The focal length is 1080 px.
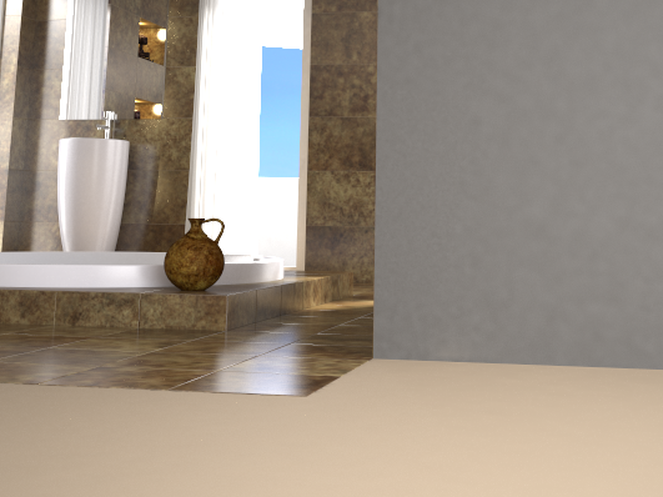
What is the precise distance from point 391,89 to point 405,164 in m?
0.23

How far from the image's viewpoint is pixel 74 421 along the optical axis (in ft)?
7.49

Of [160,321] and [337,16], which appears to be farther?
[337,16]

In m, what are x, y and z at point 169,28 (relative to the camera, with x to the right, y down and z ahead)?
(-1.15, -1.53, 7.53)

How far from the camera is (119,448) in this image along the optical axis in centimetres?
203

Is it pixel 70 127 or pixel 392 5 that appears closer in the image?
pixel 392 5

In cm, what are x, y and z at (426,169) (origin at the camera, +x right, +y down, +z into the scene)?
(28, -23, 325)

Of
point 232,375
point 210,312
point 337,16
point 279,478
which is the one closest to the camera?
point 279,478

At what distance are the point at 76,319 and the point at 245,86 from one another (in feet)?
11.3

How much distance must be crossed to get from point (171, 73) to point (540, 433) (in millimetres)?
5774

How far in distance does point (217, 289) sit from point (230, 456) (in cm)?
246

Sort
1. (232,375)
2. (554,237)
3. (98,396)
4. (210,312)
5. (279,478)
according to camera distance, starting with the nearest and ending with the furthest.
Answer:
(279,478), (98,396), (232,375), (554,237), (210,312)

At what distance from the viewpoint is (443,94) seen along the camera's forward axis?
3.23 meters

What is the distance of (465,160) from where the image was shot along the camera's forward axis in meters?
3.22

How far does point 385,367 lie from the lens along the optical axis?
10.2 ft

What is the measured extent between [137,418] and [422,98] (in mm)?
1375

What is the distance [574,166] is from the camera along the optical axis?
124 inches

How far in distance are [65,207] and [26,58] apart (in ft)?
4.03

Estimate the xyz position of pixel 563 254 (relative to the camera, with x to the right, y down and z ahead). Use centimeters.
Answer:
(67, 2, 316)

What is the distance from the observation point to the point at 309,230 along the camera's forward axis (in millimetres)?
7302

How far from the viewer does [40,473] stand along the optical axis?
6.03ft

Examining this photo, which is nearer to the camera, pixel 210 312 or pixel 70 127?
pixel 210 312

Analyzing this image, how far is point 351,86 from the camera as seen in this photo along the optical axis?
7.21 meters
